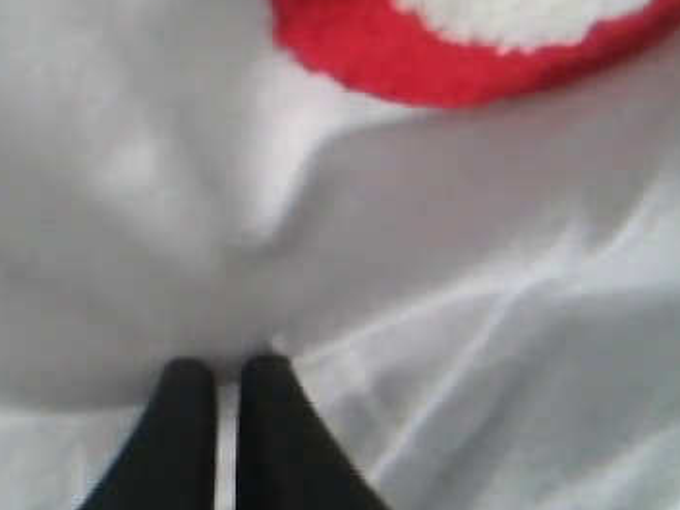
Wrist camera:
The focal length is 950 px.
Q1. Depth to the surface at x=250, y=375, please. Report lengths in cm.
A1. Roughly 11.1 centimeters.

Q2. At what distance from the camera does the surface at x=547, y=72 appear? Report lengths in cm.
A2. Roughly 10.5 centimeters.

Q3. Depth estimate for the surface at x=169, y=259, please. Report lengths in cm.
A3. Roughly 11.4 centimeters.

Q4. Could you check if the surface at x=655, y=151 is closer to the camera than 6.4 centimeters?
A4. No.

Q5. Determine whether the surface at x=329, y=242 is located at a distance greater than 5 centimeters from the camera.
A5. Yes.

